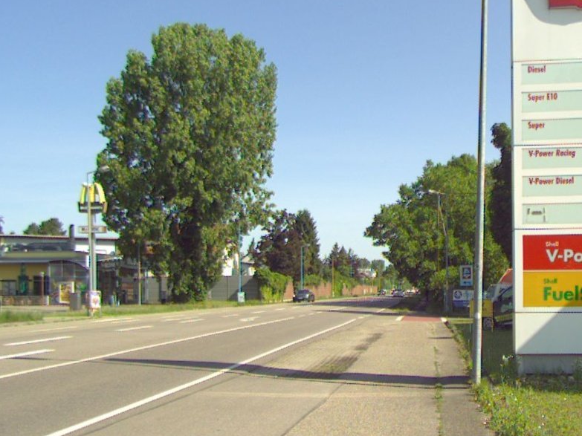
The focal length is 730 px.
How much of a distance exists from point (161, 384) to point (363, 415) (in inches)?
139

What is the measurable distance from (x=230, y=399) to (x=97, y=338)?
9874 mm

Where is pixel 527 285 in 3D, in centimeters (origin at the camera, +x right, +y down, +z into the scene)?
(356, 97, 1068)

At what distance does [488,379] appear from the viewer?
384 inches

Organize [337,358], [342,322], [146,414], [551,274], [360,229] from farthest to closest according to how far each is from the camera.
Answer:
[360,229] → [342,322] → [337,358] → [551,274] → [146,414]

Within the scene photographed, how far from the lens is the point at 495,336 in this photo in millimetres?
17476

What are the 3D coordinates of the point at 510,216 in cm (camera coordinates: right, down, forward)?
(331, -3, 1079)

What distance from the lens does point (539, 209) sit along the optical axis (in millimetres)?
10705

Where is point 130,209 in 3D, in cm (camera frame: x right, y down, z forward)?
(-1502, -61, 7218)

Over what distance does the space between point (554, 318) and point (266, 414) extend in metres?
4.92

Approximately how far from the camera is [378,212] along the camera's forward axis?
59.3m

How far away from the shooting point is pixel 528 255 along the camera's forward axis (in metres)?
10.7

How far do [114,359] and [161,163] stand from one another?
54.6 m

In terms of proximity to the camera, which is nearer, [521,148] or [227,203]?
[521,148]

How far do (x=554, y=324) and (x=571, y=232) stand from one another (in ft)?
4.47

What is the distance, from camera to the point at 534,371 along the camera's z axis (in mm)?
10229

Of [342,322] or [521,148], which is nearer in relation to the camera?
[521,148]

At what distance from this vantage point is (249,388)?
32.8 feet

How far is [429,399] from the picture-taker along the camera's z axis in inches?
352

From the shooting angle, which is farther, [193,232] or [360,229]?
[193,232]

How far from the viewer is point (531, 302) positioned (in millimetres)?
10623

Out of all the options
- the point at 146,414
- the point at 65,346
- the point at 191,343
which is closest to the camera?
the point at 146,414

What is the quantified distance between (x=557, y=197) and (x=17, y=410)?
7.72 m
